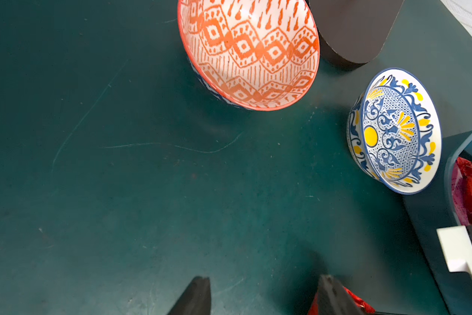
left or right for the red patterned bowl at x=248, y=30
left
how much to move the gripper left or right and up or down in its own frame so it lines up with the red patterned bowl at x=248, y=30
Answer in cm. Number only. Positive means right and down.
(-1.7, -7.7)
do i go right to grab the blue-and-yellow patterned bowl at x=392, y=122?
Yes.
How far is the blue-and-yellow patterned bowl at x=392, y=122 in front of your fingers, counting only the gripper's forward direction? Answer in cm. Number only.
20.4
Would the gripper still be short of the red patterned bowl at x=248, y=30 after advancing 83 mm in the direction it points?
Yes.
